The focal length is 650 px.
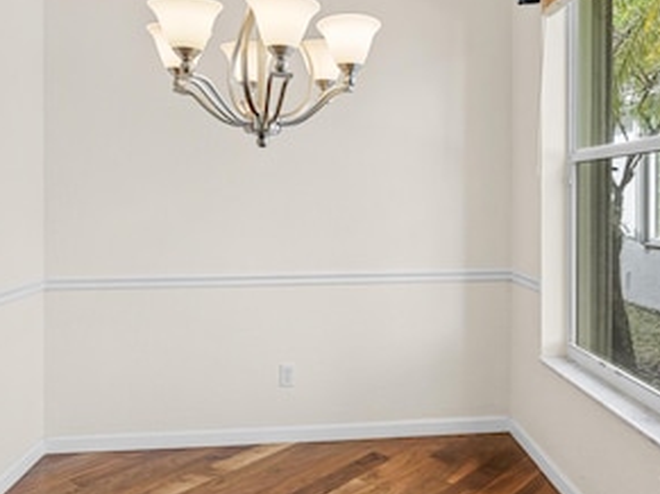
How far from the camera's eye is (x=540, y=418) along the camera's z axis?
292cm

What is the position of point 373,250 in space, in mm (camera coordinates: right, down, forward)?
(232, 8, 3287)

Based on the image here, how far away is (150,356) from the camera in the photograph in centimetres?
328

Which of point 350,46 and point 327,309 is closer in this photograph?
point 350,46

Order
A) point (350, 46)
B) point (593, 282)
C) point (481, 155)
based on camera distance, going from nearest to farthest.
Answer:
1. point (350, 46)
2. point (593, 282)
3. point (481, 155)

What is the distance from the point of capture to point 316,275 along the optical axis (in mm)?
3281

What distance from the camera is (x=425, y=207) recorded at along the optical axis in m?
3.28

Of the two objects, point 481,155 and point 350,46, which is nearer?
point 350,46

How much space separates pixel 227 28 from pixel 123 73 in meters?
0.54

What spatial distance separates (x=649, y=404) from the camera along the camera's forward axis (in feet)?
7.10

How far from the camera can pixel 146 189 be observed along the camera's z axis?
3185 millimetres

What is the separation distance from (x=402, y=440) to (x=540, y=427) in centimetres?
72

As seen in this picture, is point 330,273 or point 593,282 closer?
point 593,282

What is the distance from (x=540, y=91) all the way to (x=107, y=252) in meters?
2.16

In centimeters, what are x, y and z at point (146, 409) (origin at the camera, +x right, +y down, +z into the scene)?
(-87, 77, 330)

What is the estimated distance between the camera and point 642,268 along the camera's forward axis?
7.31ft

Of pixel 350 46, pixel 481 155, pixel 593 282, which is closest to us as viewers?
pixel 350 46

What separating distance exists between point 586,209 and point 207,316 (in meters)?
1.85

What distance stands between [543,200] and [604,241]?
393 millimetres

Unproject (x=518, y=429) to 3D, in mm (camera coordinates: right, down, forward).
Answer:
(948, 896, 3232)

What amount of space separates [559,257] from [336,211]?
1092 millimetres

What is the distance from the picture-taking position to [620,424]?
7.08 ft

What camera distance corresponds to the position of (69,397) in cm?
327
